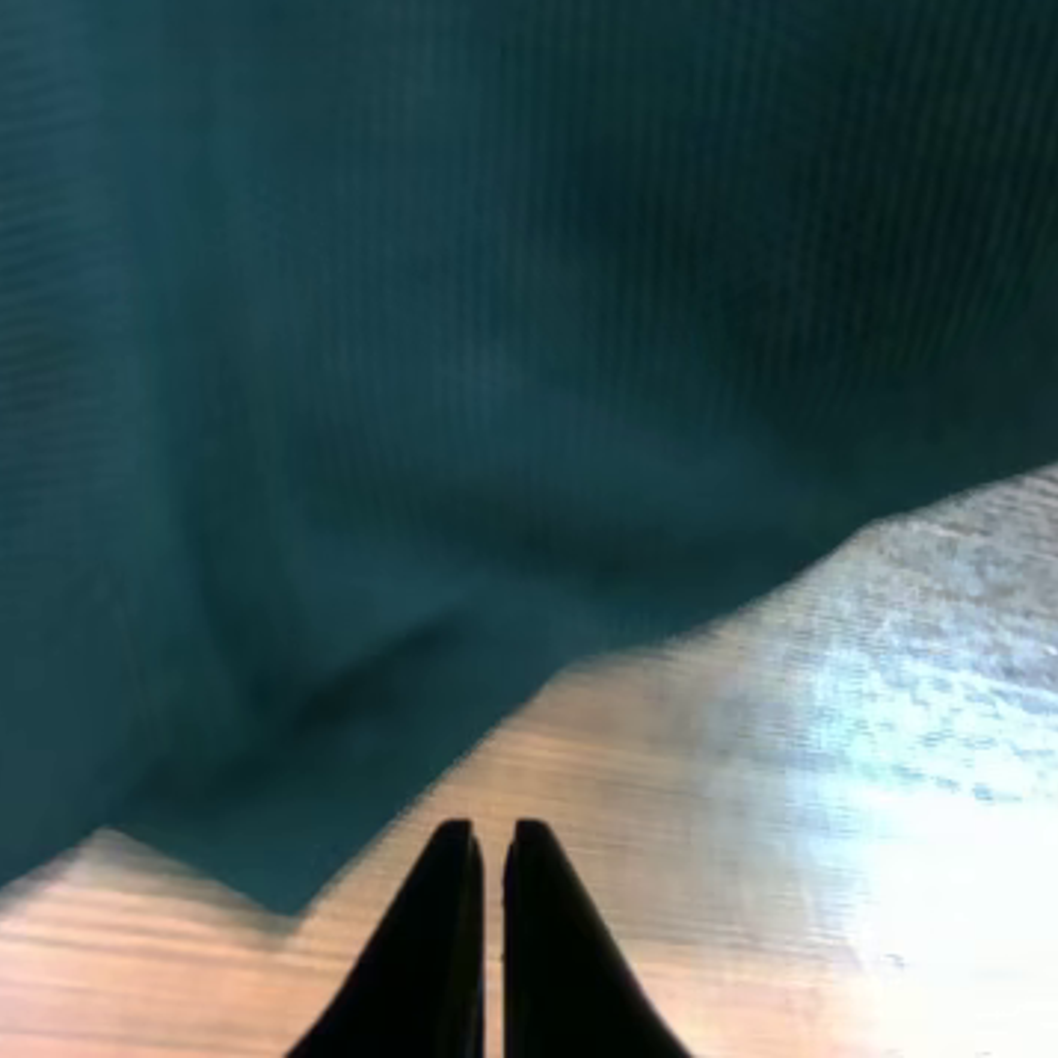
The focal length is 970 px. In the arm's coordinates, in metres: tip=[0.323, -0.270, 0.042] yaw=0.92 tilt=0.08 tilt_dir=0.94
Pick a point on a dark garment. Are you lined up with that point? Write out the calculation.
Dark garment: pixel (220, 366)
Going straight down, the gripper lands at: (472, 622)
Offset right in the picture ~ -0.031 m
Offset up in the picture ~ 0.038 m
Picture right, in the arm's axes = (cos(yaw), sin(yaw)) = (cos(0.92), sin(0.92)) = (0.606, 0.796)
Picture up, in the arm's axes = (-sin(yaw), cos(yaw)) = (-0.796, 0.606)
Move = offset right * picture right + offset up * picture up = -0.031 * (0.606, 0.796) + 0.038 * (-0.796, 0.606) = (-0.049, -0.002) m
New position = tip + move = (0.323, -0.270) + (-0.049, -0.002) = (0.274, -0.272) m
Distance to move = sqrt((-0.049)**2 + (-0.002)**2) = 0.049 m
Lined up (within 0.02 m)? 0.049 >= 0.02, so no
